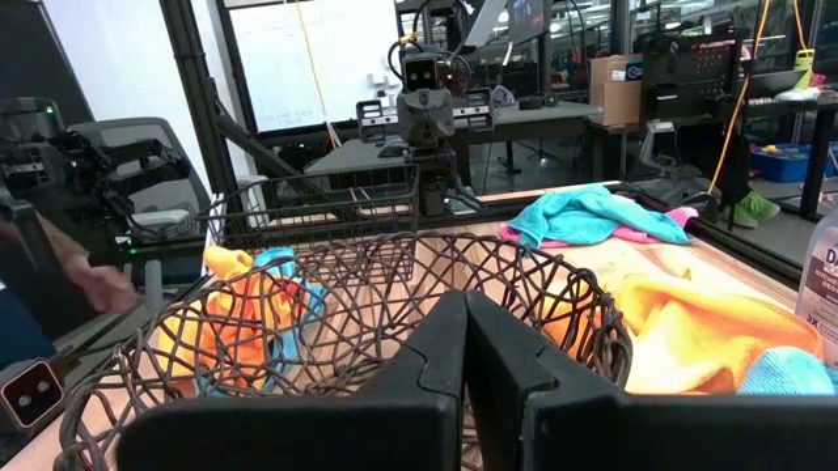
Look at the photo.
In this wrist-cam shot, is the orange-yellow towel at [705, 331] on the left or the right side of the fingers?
right
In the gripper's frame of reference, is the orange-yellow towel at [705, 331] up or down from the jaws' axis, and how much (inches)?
down 5.3
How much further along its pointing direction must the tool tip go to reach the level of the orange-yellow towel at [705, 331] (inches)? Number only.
7.7
